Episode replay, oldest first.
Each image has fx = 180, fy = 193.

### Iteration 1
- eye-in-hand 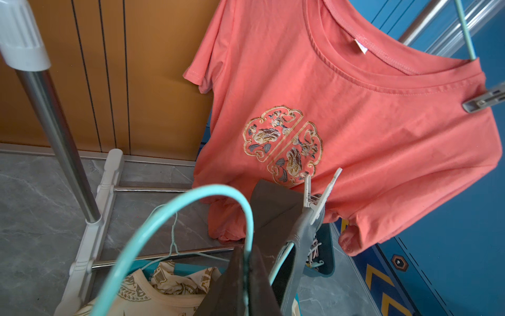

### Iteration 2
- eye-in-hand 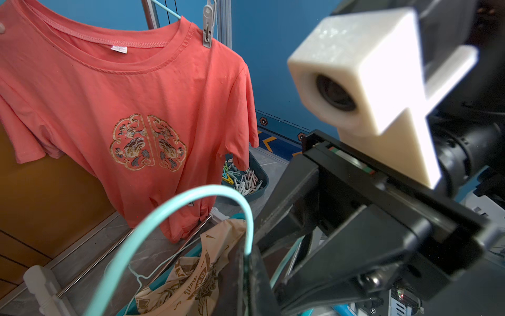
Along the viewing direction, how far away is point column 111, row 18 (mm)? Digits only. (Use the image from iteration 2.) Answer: 418
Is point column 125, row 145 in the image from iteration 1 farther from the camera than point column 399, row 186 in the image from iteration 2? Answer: yes
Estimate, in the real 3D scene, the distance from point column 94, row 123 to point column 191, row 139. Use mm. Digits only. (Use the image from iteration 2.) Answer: 172
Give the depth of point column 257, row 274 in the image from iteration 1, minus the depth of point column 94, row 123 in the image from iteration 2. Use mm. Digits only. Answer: -249
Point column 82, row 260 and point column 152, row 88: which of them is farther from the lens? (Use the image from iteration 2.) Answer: point column 82, row 260
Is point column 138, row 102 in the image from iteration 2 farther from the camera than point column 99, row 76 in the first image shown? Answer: no
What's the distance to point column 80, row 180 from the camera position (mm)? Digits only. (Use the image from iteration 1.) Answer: 269
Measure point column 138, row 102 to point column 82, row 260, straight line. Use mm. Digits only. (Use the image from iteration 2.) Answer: 496
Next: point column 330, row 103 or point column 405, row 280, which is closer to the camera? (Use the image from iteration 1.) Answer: point column 330, row 103
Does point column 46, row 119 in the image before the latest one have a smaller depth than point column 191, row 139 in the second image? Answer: yes
